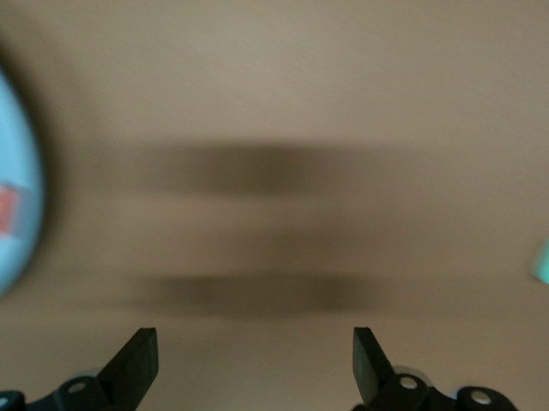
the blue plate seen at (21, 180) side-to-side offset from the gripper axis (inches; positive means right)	-5
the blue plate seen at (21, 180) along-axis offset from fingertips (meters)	0.02
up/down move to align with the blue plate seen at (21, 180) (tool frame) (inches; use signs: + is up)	3
